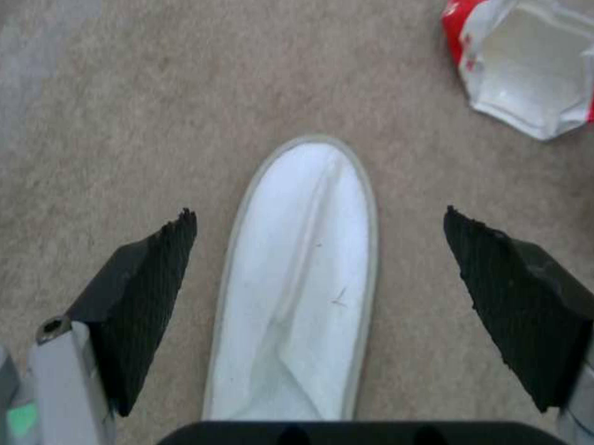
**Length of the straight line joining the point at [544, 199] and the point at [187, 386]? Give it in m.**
0.301 m

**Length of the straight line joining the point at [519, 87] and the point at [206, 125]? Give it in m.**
0.278 m

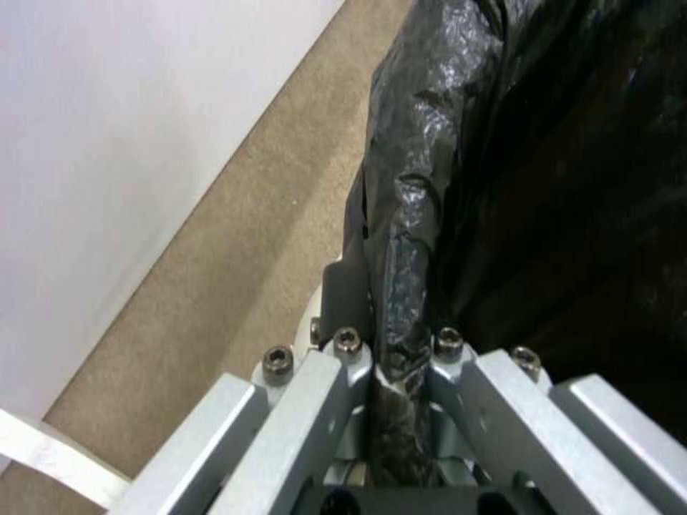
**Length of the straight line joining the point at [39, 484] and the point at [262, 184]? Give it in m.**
0.411 m

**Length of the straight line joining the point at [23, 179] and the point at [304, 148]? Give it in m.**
0.425 m

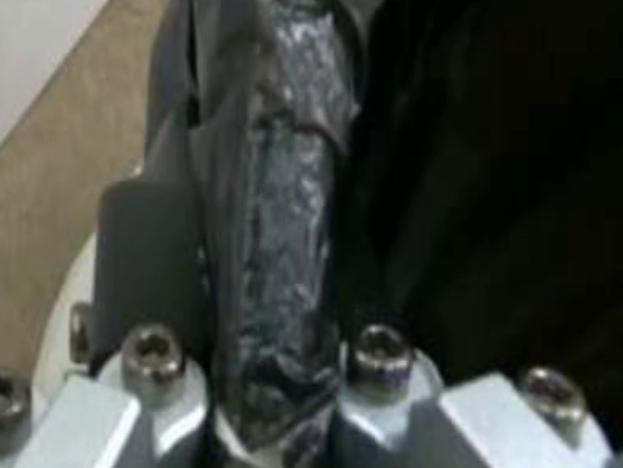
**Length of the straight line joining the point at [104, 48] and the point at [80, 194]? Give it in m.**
0.104 m

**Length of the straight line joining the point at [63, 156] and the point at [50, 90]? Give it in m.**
0.045 m

